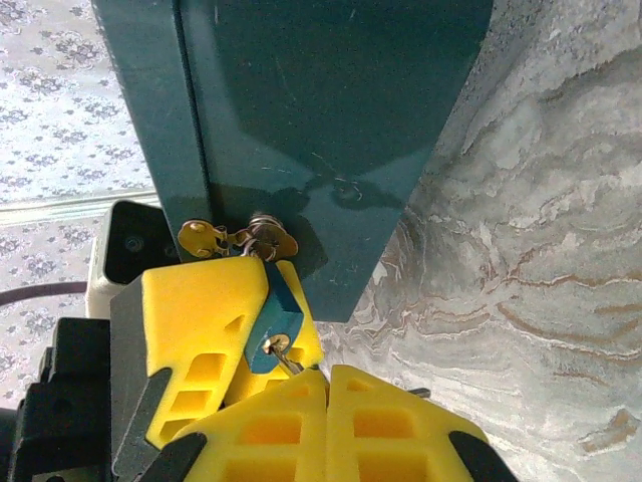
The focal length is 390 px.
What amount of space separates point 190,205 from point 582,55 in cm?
11.5

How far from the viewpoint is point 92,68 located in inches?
22.31

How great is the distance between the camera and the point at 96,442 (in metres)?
0.14

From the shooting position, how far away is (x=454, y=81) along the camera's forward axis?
0.09 m

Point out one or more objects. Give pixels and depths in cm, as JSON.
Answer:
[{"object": "small dark blue padlock", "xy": [272, 314], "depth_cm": 11.2}, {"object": "brass key", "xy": [280, 354], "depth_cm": 11.9}]

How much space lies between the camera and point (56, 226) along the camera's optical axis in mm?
818

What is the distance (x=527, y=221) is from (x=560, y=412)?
0.06 m

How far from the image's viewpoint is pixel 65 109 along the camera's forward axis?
621mm

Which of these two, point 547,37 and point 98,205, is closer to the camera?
point 547,37

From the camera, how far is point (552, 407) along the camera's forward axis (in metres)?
0.13

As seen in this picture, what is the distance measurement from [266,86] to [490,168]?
9.2cm

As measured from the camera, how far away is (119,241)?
0.18 metres

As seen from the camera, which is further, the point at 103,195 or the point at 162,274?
the point at 103,195

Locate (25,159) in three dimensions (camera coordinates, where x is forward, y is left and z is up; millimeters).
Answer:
(695, 532, 148)

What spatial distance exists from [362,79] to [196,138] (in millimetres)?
42

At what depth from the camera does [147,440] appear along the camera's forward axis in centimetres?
11.3

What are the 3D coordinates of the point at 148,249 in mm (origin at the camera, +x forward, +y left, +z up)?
(186, 83, -4)

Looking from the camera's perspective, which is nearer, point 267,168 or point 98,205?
point 267,168
